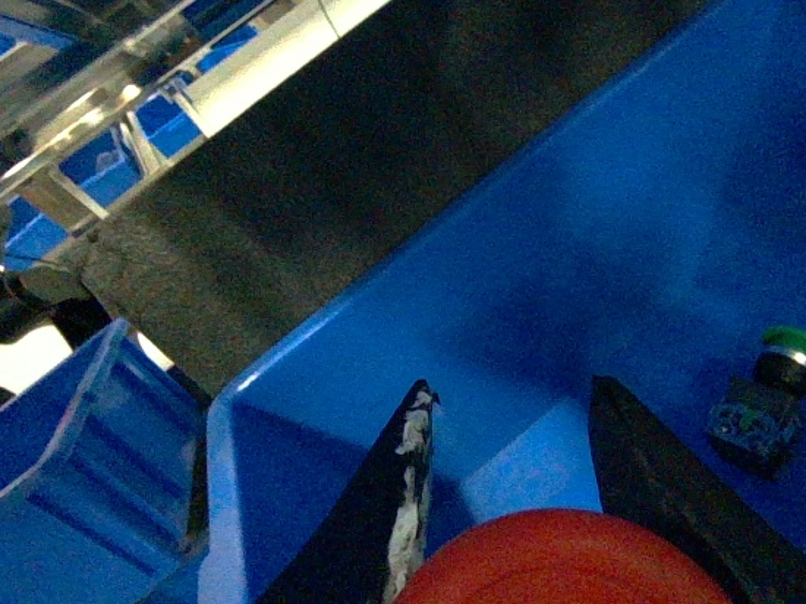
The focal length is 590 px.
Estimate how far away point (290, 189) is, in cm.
32.4
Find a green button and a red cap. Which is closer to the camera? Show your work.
Green button: at (773, 392), depth ≈ 31.0 cm
Red cap: at (567, 565), depth ≈ 6.3 cm
Compare the depths: 6.3 < 31.0
Answer: red cap
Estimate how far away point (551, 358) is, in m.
0.402
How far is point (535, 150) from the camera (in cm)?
34.7
